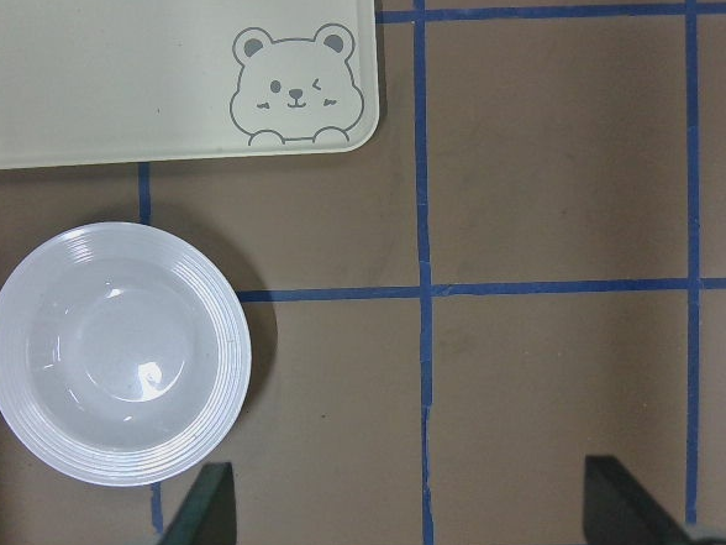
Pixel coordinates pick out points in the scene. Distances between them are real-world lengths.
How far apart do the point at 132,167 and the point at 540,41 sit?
37.3 centimetres

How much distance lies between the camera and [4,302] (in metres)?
0.481

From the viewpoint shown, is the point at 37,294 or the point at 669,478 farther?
the point at 669,478

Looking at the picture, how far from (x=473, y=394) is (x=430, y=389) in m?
0.039

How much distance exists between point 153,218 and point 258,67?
0.529 feet

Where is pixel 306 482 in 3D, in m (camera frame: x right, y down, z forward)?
(-0.051, 0.190, 0.524)

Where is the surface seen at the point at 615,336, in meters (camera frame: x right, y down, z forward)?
(0.226, 0.057, 0.514)

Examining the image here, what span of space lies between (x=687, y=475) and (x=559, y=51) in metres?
0.398

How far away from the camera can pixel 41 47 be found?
0.495m

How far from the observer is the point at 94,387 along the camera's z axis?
508 millimetres

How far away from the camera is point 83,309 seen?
1.643 feet

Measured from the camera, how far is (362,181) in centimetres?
50.5

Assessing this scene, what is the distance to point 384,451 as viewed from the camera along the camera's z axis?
0.522m

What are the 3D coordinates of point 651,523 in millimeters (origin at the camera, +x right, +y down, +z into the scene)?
(57, 50, 114)

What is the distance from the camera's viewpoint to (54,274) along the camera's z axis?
0.485 metres

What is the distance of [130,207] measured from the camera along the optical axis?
50.8 centimetres

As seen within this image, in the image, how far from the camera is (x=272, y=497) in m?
0.525

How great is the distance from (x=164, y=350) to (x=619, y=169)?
432 mm

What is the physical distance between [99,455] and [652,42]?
0.599 m
